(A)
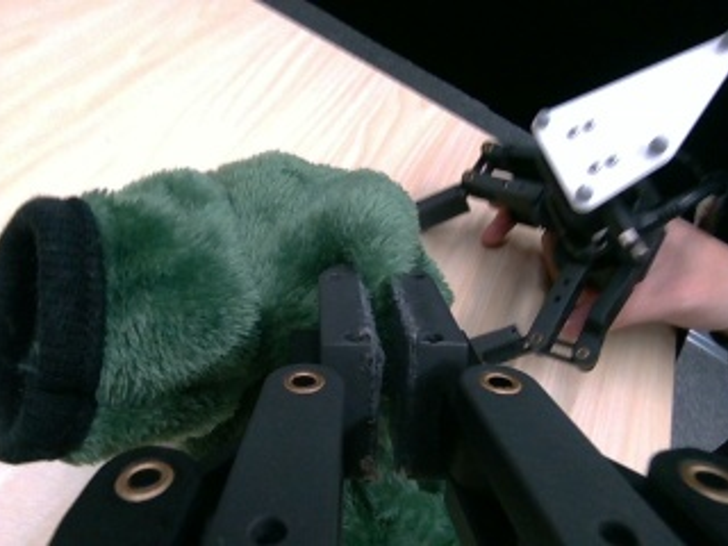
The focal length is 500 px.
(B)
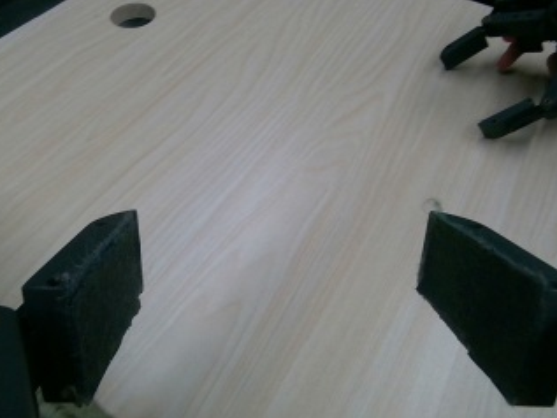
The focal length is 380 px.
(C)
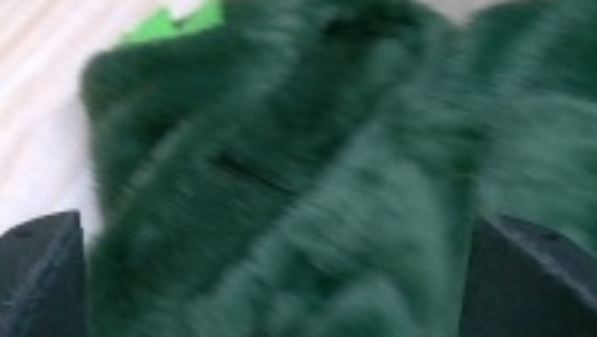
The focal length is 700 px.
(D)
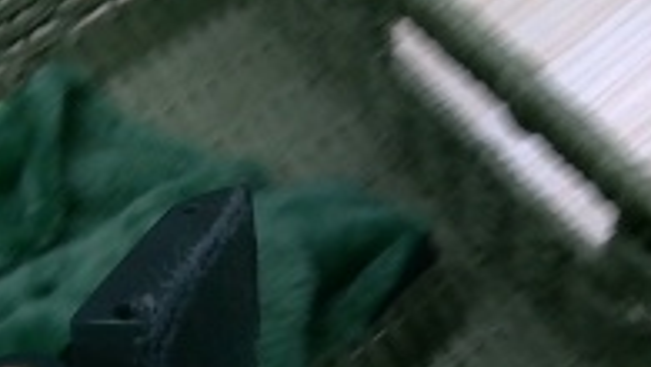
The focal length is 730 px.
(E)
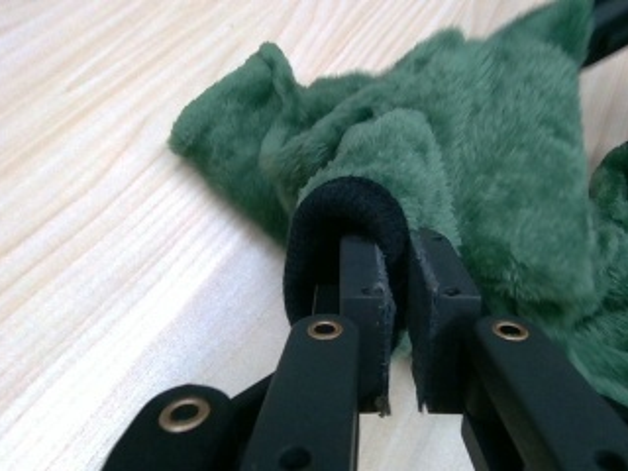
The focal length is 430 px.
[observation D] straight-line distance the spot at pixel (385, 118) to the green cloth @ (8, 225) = 13.4 cm
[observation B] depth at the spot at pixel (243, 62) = 37.8 cm
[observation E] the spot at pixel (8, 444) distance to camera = 16.2 cm
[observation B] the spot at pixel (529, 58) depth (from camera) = 41.3 cm
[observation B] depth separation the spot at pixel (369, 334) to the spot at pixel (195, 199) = 4.1 cm
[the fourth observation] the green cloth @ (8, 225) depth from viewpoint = 26.2 cm
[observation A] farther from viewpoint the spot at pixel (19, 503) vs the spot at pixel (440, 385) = The spot at pixel (19, 503)
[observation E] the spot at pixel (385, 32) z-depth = 28.8 cm
